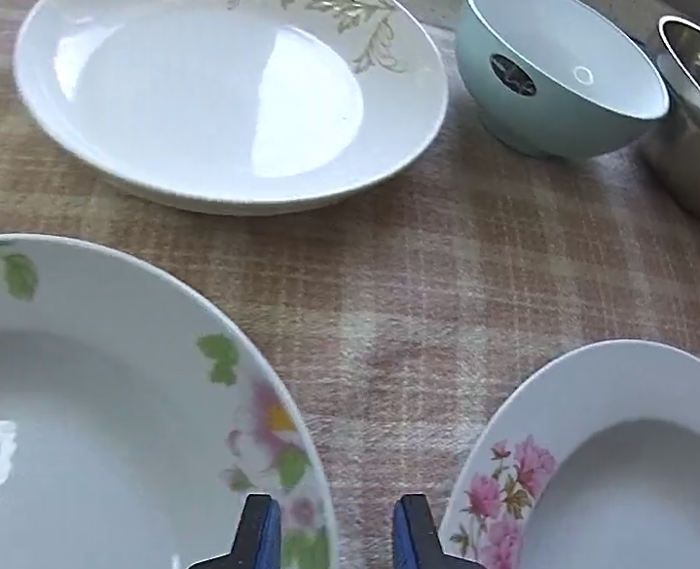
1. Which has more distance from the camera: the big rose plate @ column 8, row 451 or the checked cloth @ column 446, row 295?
The checked cloth
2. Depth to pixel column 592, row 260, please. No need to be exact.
24cm
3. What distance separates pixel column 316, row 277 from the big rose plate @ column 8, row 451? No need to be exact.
11cm
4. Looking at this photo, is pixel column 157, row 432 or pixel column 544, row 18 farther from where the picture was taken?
Pixel column 544, row 18
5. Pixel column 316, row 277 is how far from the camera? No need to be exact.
20cm
